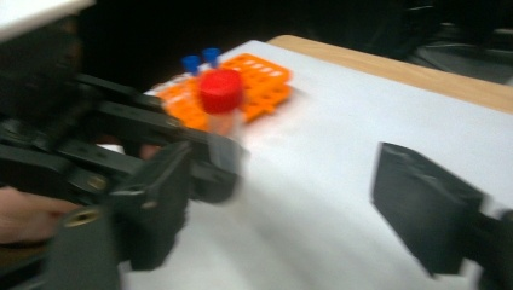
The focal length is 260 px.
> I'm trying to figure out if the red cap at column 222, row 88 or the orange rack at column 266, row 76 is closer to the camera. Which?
The red cap
